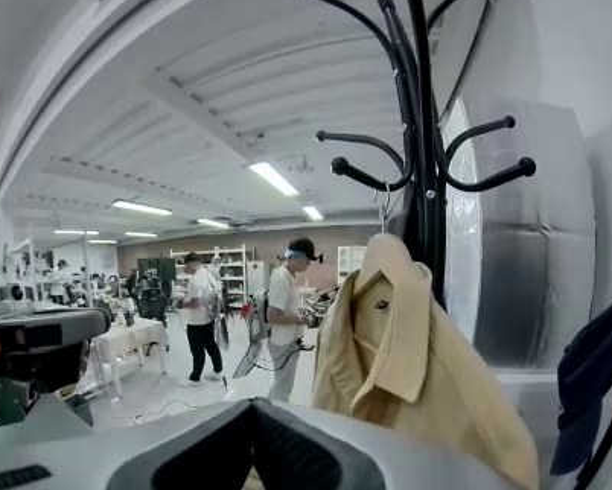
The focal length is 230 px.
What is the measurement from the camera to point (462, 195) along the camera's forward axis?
63.4 cm

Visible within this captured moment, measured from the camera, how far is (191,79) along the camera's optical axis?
1449 mm

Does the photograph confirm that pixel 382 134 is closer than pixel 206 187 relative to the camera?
Yes

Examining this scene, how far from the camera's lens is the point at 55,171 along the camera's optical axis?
1.772m

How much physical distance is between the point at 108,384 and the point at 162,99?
116.84 inches

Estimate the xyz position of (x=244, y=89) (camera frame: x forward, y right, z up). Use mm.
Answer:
(1689, -442, 1284)

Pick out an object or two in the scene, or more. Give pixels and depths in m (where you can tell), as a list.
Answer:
- rack [420, 122]: 0.279 m
- shirt [411, 365]

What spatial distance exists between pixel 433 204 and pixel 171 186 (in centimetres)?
424.6

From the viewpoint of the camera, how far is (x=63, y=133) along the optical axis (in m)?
1.456

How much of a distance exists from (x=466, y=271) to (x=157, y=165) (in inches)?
137.00

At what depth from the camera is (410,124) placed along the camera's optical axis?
31.1cm

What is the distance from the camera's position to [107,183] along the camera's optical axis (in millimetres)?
2527

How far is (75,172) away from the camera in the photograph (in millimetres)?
2035

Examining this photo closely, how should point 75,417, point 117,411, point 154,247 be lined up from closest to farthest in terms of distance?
point 75,417 < point 117,411 < point 154,247

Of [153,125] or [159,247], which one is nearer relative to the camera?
[153,125]

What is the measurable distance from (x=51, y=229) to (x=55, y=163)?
327.1cm

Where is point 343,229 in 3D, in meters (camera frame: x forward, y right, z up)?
(5.296, 0.841, 0.365)

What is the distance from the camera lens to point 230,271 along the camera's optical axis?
16.535ft
